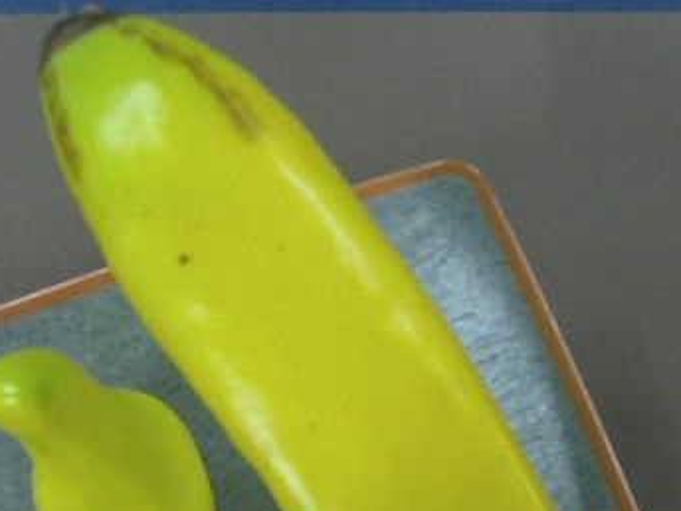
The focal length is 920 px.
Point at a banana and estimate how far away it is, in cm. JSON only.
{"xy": [258, 270], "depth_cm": 12.9}
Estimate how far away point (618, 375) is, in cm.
27.7
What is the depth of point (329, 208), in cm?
13.2
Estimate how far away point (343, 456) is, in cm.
12.8
